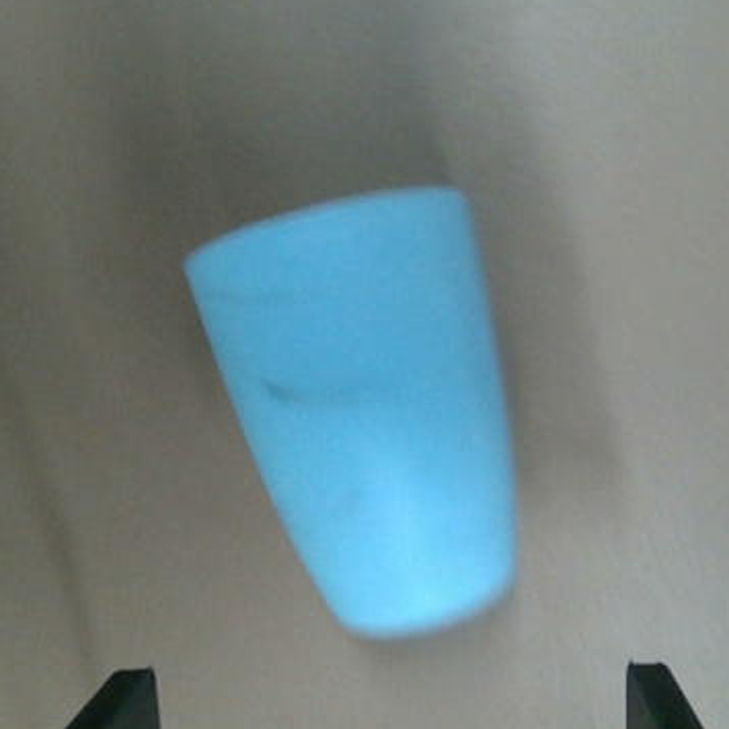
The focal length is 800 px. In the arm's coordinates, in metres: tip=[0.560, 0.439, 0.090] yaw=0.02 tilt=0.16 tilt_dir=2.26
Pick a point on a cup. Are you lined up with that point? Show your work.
Cup: pixel (370, 428)
Where the gripper would land: (412, 637)
Gap right in the picture ~ -0.007 m
Gap up in the picture ~ 0.051 m
Picture right, in the arm's axes = (cos(yaw), sin(yaw)) = (cos(0.02), sin(0.02)) = (1.000, 0.020)
Picture up, in the arm's axes = (-sin(yaw), cos(yaw)) = (-0.020, 1.000)
Move = gap right * picture right + gap up * picture up = -0.007 * (1.000, 0.020) + 0.051 * (-0.020, 1.000) = (-0.008, 0.051) m
Goal = tip + move = (0.560, 0.439) + (-0.008, 0.051) = (0.552, 0.490) m
Length of the move = sqrt((-0.008)**2 + 0.051**2) = 0.052 m
Lined up (within 0.02 m)? 0.052 >= 0.02, so no
